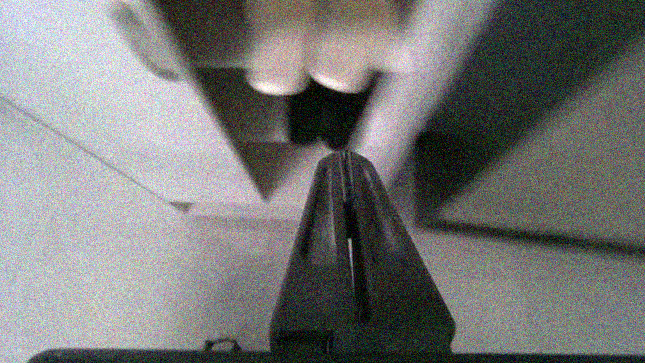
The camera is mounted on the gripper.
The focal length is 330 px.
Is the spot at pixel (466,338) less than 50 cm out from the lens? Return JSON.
{"value": false}
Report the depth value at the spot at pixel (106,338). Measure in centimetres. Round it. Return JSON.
{"value_cm": 77}
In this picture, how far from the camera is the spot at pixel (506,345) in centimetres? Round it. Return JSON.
{"value_cm": 73}
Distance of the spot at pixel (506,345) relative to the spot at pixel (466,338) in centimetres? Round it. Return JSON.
{"value_cm": 9}
